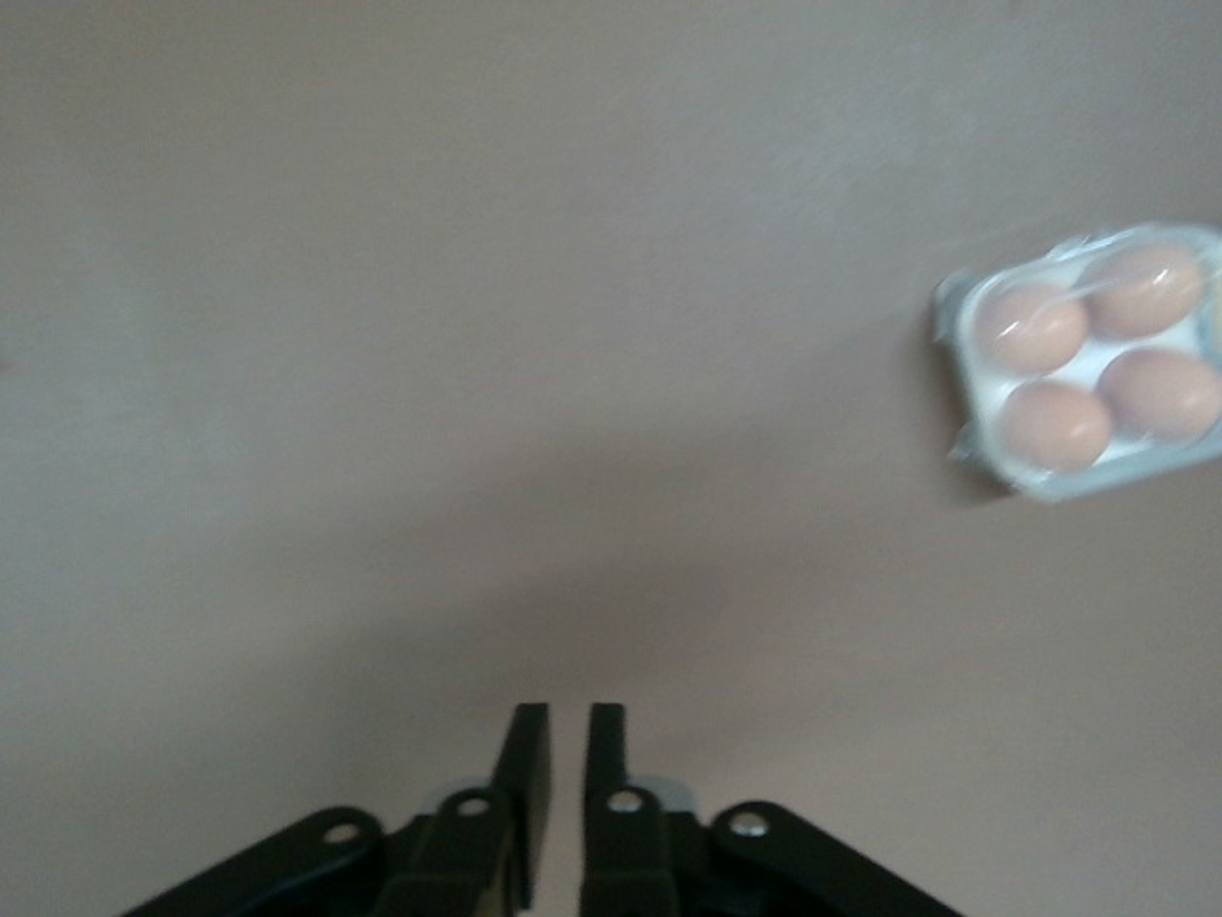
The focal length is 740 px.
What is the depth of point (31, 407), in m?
0.40
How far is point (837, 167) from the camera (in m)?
0.34
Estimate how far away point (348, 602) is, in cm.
40.5
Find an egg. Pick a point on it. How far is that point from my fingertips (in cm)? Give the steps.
Where the fingertips would meet: at (570, 746), depth ≈ 16.4 cm
Egg: at (1159, 392), depth ≈ 30.5 cm
Ahead = object depth - fingertip depth = 30.5 - 16.4 = 14.1 cm
Right of the fingertips ≈ 23.7 cm
Down from the fingertips ≈ -9.3 cm
Distance = sqrt(ahead^2 + right^2 + down^2) = sqrt(14.1^2 + 23.7^2 + (-9.3)^2) = 29.1 cm
